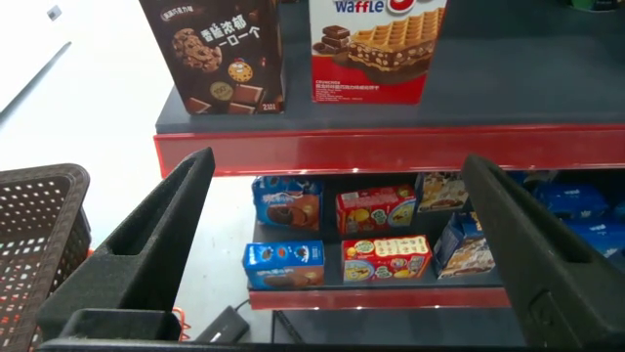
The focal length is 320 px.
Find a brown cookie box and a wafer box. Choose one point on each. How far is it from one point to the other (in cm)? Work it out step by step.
Brown cookie box: at (218, 34), depth ≈ 22.6 cm
Wafer box: at (374, 34), depth ≈ 23.4 cm
Difference across the image ≈ 11.3 cm
Depth difference = 23.4 - 22.6 = 0.8 cm
Straight-line distance = sqrt(difference across the image^2 + depth difference^2) = sqrt(11.3^2 + 0.8^2) = 11.3 cm
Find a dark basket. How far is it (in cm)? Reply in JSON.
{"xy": [44, 225], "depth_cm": 35.0}
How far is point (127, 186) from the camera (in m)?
1.259
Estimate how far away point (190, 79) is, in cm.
25.5
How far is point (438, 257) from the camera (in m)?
0.557
